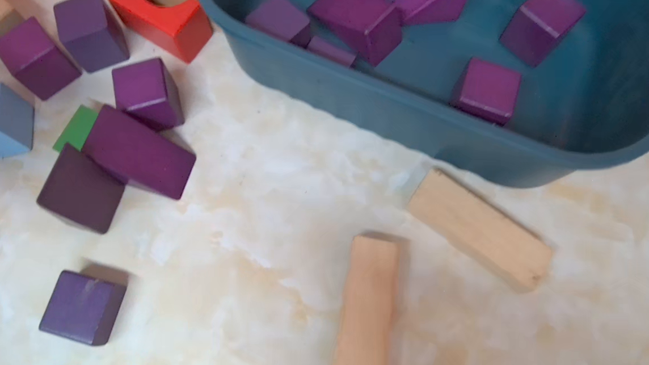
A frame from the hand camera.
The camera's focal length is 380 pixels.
Q: If someone said the plain wood block located at 473,224 is to the right of the purple brick located at 91,33 in this photo, would they be wrong?
A: no
Q: Reading the image from its top edge downward, does the purple cube located at 552,11 come after the plain wood block located at 473,224?
A: no
Q: If image x increased to the left instead, would the x of the purple cube located at 552,11 minus the x of the purple brick located at 91,33 be positive or negative?
A: negative
Q: If the arm reached for the image centre instead of the plain wood block located at 473,224, which way would it need to shift to reach the plain wood block located at 473,224, left or right?
A: right
